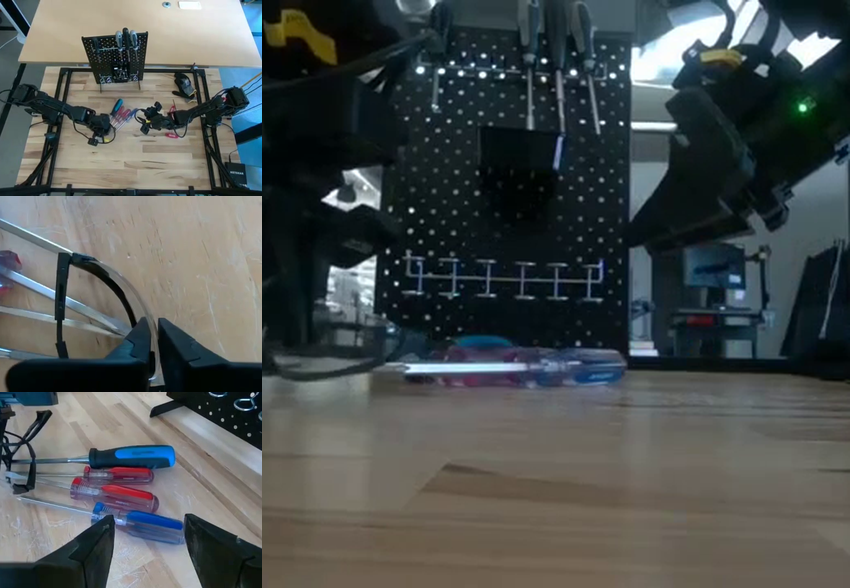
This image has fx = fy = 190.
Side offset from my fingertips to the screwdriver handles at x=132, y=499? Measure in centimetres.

left by 0.9 cm

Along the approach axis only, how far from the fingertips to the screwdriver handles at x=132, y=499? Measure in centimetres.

roughly 10.6 cm

